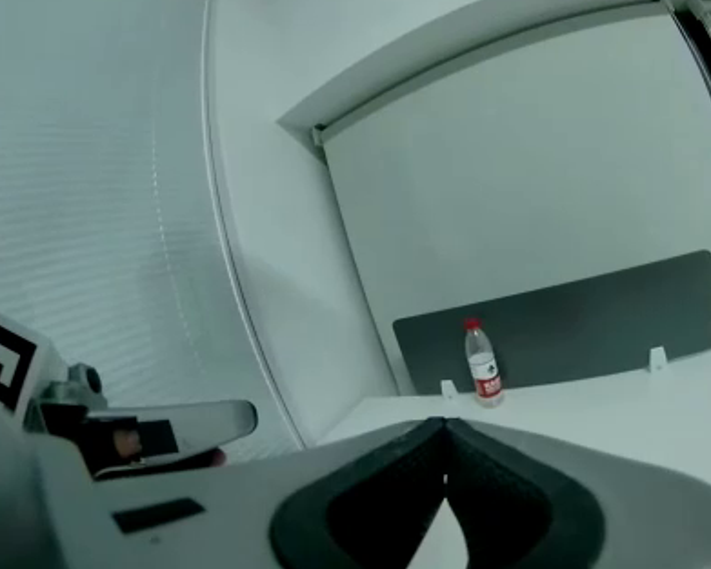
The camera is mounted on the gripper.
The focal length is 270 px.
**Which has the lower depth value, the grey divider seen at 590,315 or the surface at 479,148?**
grey divider seen at 590,315

